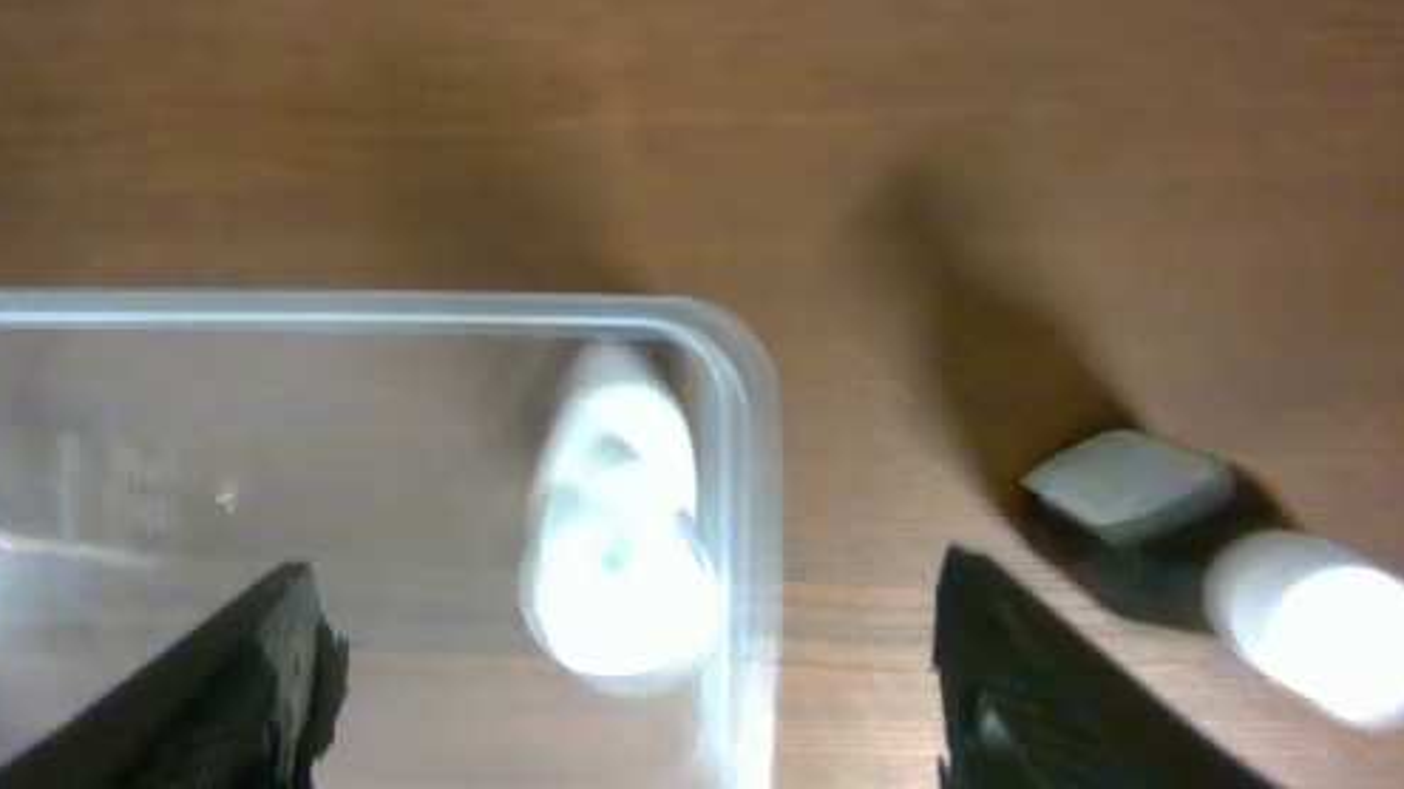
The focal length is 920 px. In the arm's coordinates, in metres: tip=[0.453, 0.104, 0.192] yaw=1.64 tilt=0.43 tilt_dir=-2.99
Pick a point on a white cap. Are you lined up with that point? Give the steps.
White cap: at (1328, 622)
Where the gripper would land: (612, 450)
Offset right in the picture: about 0.141 m
Offset up in the picture: about -0.034 m
Picture right, in the arm's axes = (cos(yaw), sin(yaw)) = (cos(1.64), sin(1.64)) = (-0.069, 0.998)
Picture up, in the arm's axes = (-sin(yaw), cos(yaw)) = (-0.998, -0.069)
Move = offset right * picture right + offset up * picture up = 0.141 * (-0.069, 0.998) + (-0.034) * (-0.998, -0.069) = (0.024, 0.143) m
New position = tip + move = (0.453, 0.104) + (0.024, 0.143) = (0.477, 0.247) m
Length of the move = sqrt(0.024^2 + 0.143^2) = 0.145 m
Lined up (within 0.02 m)? 0.145 >= 0.02, so no
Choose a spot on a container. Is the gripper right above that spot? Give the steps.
Container: at (12, 472)
Where the gripper would land: (612, 450)
Offset right in the picture: about -0.205 m
Offset up in the picture: about -0.033 m
Picture right, in the arm's axes = (cos(yaw), sin(yaw)) = (cos(1.64), sin(1.64)) = (-0.069, 0.998)
Picture up, in the arm's axes = (-sin(yaw), cos(yaw)) = (-0.998, -0.069)
Move = offset right * picture right + offset up * picture up = -0.205 * (-0.069, 0.998) + (-0.033) * (-0.998, -0.069) = (0.047, -0.202) m
New position = tip + move = (0.453, 0.104) + (0.047, -0.202) = (0.500, -0.098) m
Length of the move = sqrt(0.047^2 + (-0.202)^2) = 0.207 m
Lined up (within 0.02 m)? 0.207 >= 0.02, so no
